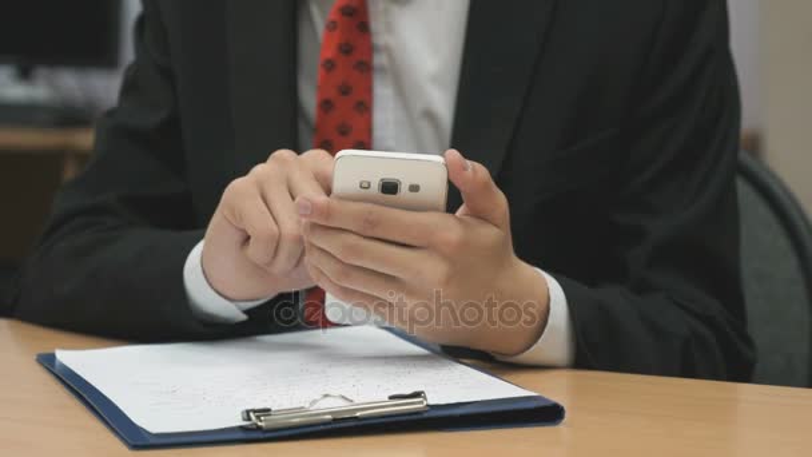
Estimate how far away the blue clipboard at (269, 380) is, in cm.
106.6
